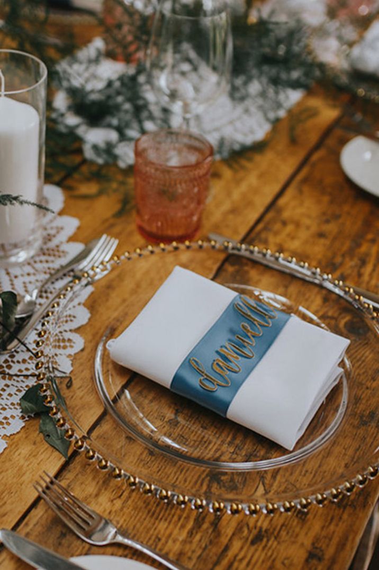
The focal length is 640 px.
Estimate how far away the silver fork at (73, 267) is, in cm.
75.0
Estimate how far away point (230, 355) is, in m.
0.638
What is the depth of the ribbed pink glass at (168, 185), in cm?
87.0
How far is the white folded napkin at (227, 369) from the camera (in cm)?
63.9
